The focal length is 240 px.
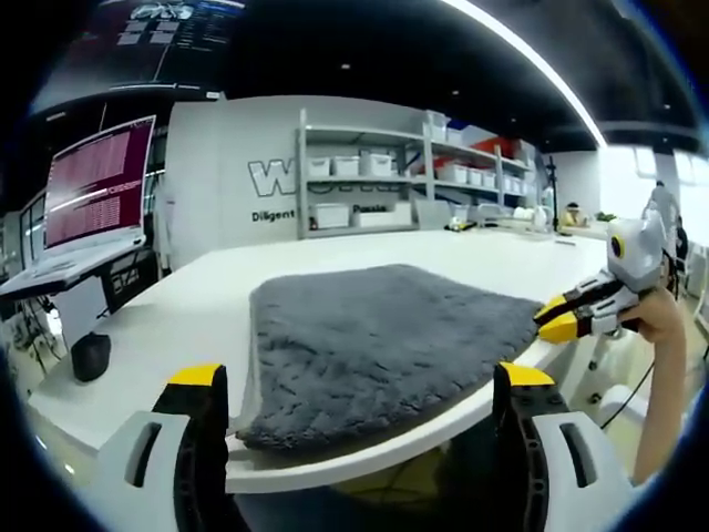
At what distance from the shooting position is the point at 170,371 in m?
0.16

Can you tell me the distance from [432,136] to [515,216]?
216.5cm

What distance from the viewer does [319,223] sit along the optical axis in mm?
2546

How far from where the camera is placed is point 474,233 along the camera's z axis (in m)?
1.25

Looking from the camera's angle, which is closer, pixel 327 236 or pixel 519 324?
pixel 519 324

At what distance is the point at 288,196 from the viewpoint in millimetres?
2733

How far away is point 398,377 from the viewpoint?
156 mm

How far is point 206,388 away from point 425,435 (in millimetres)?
126

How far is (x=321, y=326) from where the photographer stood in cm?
23.9

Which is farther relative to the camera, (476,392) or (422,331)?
(422,331)

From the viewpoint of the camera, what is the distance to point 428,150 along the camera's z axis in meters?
2.55

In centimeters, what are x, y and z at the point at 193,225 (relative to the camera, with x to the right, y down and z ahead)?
(-189.6, -45.4, 217.8)

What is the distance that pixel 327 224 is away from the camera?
2.58m

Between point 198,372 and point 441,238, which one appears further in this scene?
point 441,238

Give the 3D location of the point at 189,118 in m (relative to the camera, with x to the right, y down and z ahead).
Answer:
(-2.038, -1.773, 1.853)

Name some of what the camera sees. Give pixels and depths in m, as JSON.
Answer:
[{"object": "grey plush towel", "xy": [381, 338], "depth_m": 0.213}, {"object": "white table", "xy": [166, 321], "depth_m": 0.265}]

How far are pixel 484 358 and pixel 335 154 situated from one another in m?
3.07

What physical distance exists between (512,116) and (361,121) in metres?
2.90
